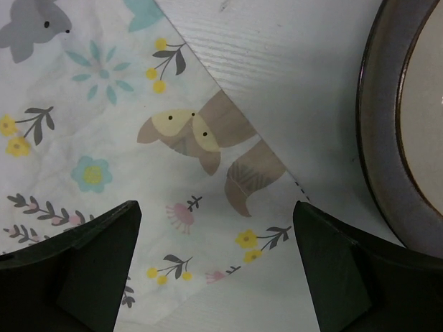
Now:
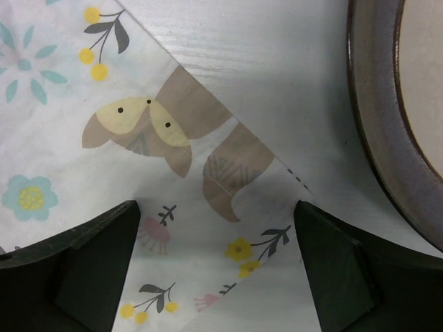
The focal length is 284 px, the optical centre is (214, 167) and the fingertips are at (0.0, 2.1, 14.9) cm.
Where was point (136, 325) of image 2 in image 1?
[158, 285]
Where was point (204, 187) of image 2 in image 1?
[226, 185]
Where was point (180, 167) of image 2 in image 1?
[210, 167]
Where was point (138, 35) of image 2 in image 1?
[193, 63]
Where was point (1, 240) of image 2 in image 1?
[65, 204]
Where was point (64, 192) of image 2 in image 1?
[117, 174]
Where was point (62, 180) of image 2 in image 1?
[118, 164]
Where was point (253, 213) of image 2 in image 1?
[262, 212]
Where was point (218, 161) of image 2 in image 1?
[240, 167]
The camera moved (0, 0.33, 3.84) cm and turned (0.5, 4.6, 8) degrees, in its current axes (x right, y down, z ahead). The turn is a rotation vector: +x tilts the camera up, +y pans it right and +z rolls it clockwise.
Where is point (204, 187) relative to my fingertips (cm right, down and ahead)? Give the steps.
In image 1: (226, 185)
Lens distortion: small
With the camera's turn undone = (226, 185) rotated by (-0.5, -4.6, -8) degrees = (206, 187)
Shift in x = 206 - 204 = 2 px, too small to triangulate
Depth by eye ≈ 14.8 cm
Right of the camera = (x - centre x) * depth / focal length = (204 - 214) * 14.8 / 284 = -0.5 cm
Down from the camera = (y - centre y) * depth / focal length = (187 - 167) * 14.8 / 284 = 1.0 cm
Offset = (right, down, depth) - fingertips = (-0.5, 1.0, 14.8) - (0.0, 2.1, 14.9) = (-0.5, -1.1, -0.1) cm
Is that point where the fingertips would close? maybe
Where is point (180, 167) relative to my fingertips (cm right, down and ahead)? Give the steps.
In image 1: (210, 167)
Lens distortion: small
With the camera's turn undone = (210, 167) rotated by (-0.5, -4.6, -8) degrees = (187, 172)
Shift in x = 187 - 180 = 7 px, too small to triangulate
Depth by eye ≈ 14.5 cm
Right of the camera = (x - centre x) * depth / focal length = (180 - 214) * 14.5 / 284 = -1.7 cm
Down from the camera = (y - centre y) * depth / focal length = (167 - 167) * 14.5 / 284 = 0.0 cm
Offset = (right, down, depth) - fingertips = (-1.7, 0.0, 14.5) - (0.0, 2.1, 14.9) = (-1.7, -2.1, -0.4) cm
Is that point where the fingertips would close? maybe
